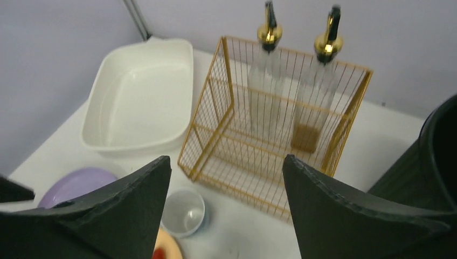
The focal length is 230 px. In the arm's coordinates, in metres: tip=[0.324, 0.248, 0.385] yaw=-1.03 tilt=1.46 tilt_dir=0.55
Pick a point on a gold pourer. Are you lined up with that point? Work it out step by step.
Gold pourer: at (269, 32)
Spot straight below the gripper: (253, 241)
Gap right in the picture ≈ 0.048 m
Gap up in the picture ≈ 0.220 m
Picture right, in the arm's axes = (cos(yaw), sin(yaw)) = (cos(-1.03), sin(-1.03)) = (0.515, -0.857)
Picture up, in the arm's axes = (-sin(yaw), cos(yaw)) = (0.857, 0.515)
Move = gap right × picture right + gap up × picture up = 0.048 × (0.515, -0.857) + 0.220 × (0.857, 0.515) = (0.213, 0.072) m
New position = tip + move = (0.324, 0.248) + (0.213, 0.072) = (0.537, 0.320) m
Length of the move = √(0.213² + 0.072²) = 0.225 m
Lined up (within 0.02 m)? 0.225 ≥ 0.02, so no
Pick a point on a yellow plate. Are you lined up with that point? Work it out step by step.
Yellow plate: at (165, 242)
Spot straight below the gripper: (253, 241)
Gap right in the picture ≈ -0.175 m
Gap up in the picture ≈ 0.000 m
Picture right, in the arm's axes = (cos(yaw), sin(yaw)) = (cos(-1.03), sin(-1.03)) = (0.515, -0.857)
Picture up, in the arm's axes = (-sin(yaw), cos(yaw)) = (0.857, 0.515)
Move = gap right × picture right + gap up × picture up = -0.175 × (0.515, -0.857) + 0.000 × (0.857, 0.515) = (-0.090, 0.150) m
New position = tip + move = (0.324, 0.248) + (-0.090, 0.150) = (0.234, 0.398) m
Length of the move = √((-0.090)² + 0.150²) = 0.175 m
Lined up (within 0.02 m)? 0.175 ≥ 0.02, so no
